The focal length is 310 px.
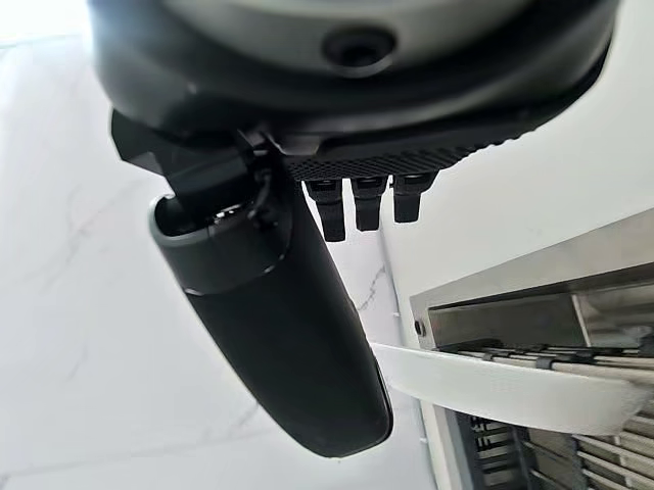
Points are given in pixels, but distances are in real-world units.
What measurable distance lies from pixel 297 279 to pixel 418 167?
0.043 m

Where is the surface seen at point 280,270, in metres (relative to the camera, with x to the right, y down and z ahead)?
(-0.010, 0.003, 0.064)

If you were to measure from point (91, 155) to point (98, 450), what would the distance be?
51.4 centimetres

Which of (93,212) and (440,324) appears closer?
(440,324)

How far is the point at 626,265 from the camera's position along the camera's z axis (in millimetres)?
130

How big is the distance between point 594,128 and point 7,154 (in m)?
0.853

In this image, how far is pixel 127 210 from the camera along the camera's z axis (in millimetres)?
559

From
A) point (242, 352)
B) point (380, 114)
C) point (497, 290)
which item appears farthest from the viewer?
point (497, 290)

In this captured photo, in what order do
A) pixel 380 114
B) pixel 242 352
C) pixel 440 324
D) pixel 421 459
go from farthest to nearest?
pixel 421 459 → pixel 440 324 → pixel 242 352 → pixel 380 114

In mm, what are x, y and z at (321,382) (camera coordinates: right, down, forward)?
(-1, 32, 79)

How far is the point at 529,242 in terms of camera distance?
0.640 feet

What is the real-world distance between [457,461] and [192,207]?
43.8cm

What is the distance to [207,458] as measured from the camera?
1.639 feet

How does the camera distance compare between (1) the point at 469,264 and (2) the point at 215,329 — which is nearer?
(2) the point at 215,329

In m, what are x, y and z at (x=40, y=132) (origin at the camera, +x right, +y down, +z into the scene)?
(-0.546, -0.240, 0.578)

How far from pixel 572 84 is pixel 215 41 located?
0.053m

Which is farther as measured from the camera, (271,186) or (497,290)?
(497,290)

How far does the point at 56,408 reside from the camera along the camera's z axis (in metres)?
0.495

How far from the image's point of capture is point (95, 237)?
1.796ft

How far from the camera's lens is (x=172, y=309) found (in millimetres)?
537

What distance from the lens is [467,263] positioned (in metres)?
0.278

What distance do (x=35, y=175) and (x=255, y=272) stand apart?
0.741 metres

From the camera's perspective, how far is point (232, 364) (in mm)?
76
